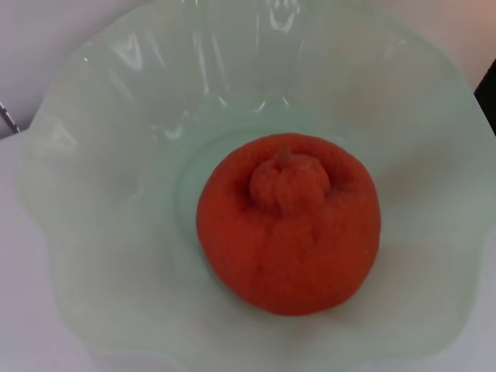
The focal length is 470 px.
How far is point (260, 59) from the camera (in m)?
0.28
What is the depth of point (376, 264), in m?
0.23
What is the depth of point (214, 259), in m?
0.21
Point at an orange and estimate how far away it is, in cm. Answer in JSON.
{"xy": [289, 222], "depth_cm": 19.0}
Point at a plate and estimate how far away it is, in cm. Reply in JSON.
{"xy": [93, 193], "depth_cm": 23.9}
